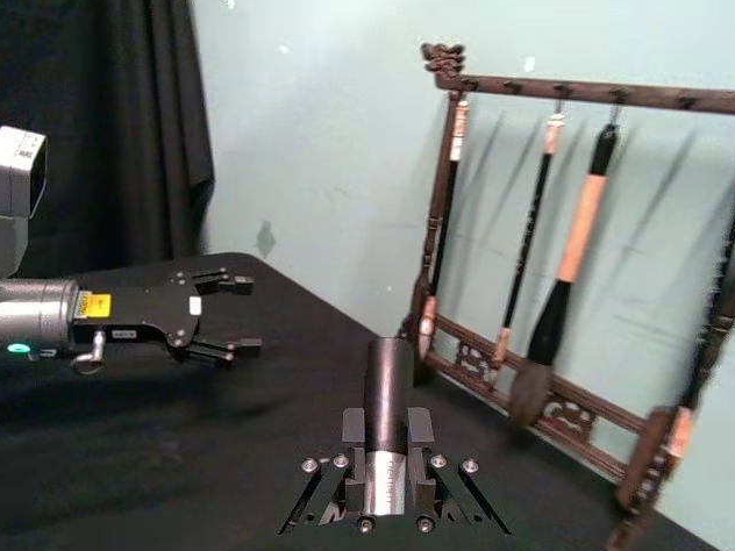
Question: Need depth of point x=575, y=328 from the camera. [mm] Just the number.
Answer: 433

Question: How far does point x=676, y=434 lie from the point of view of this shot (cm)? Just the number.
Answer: 31.7

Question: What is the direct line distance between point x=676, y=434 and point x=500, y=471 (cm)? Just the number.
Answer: 16.1

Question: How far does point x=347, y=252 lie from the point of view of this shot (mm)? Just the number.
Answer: 681

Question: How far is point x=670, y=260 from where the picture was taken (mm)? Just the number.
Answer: 362

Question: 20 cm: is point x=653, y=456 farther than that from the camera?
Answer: Yes

